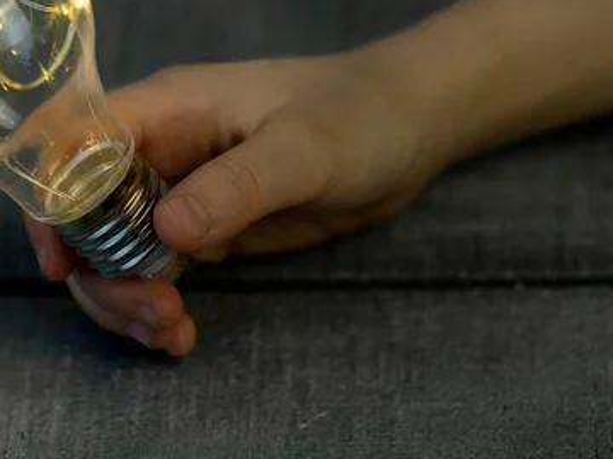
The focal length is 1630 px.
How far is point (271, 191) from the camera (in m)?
0.39
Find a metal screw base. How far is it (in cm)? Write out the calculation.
Location: (125, 230)
Opposite edges: (113, 276), (142, 158)
Size in pixels = √((142 − 113)² + (276 − 158)²) = 122 px
Actual size ≈ 2.9 cm
Depth = focal length × actual size / size in pixels = 1630 × 2.9 / 122 = 38.7 cm
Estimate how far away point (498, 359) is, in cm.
40.5
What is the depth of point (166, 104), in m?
0.43
